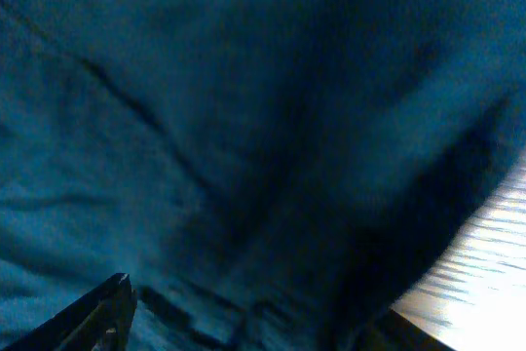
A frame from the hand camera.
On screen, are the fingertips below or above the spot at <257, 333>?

above

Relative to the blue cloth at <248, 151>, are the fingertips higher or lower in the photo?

lower

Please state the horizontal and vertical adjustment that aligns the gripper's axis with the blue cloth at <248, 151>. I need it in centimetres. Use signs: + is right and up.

0.6, 3.8

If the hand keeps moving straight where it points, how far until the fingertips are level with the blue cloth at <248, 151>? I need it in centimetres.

1.7

